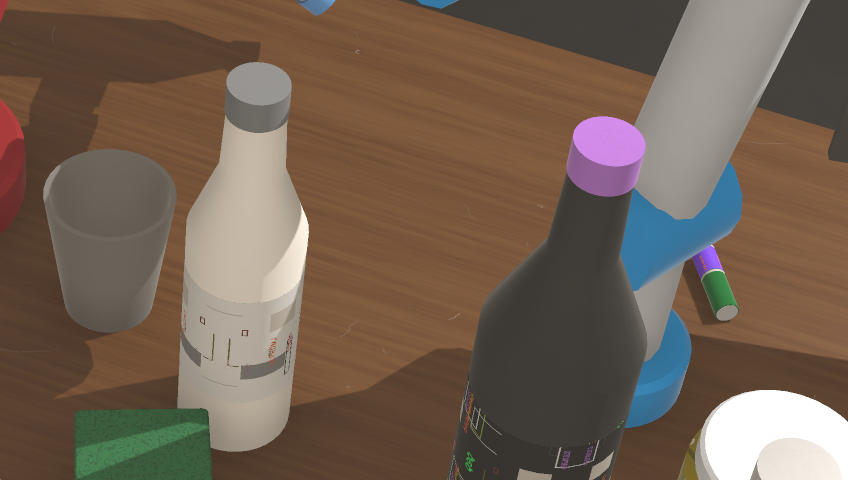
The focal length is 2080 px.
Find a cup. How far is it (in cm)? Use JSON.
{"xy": [109, 207], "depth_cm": 114.9}
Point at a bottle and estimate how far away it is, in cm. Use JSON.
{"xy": [561, 332], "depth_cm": 89.3}
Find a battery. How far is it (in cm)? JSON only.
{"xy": [715, 284], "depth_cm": 120.7}
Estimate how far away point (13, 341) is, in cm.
113.3
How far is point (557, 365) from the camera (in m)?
0.90
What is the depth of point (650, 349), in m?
1.12
